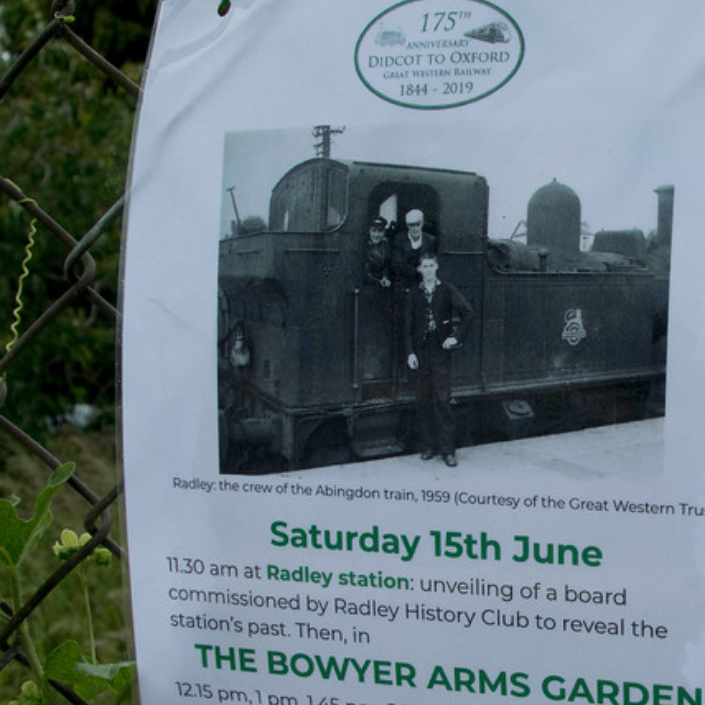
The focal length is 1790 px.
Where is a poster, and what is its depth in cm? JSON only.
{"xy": [476, 438], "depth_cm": 54.5}
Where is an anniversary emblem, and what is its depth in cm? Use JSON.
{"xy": [438, 51], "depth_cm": 55.3}
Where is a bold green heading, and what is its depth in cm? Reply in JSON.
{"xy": [437, 546], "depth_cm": 55.4}
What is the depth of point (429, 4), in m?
0.558
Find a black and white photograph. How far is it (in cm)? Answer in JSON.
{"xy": [422, 310], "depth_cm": 54.7}
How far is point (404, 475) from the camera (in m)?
0.553
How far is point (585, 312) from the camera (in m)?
0.534
